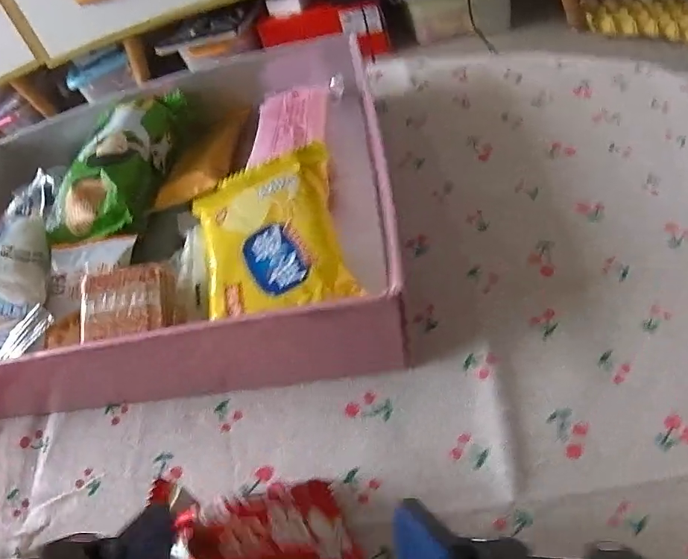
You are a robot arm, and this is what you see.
(1) Distance from camera to the spot at pixel (636, 71) minus distance to the spot at pixel (537, 317): what is it, in cm? Leave out the unit.
Solution: 10.2
(2) Distance from camera to the spot at pixel (167, 150) minus distance to the spot at pixel (231, 222): what is it, in cm? Leave out the unit.
Solution: 7.0
(3) Distance from camera to the spot at pixel (435, 45) minus distance to the spot at pixel (115, 372): what is it, in cm? Leave out the unit.
Solution: 79.7
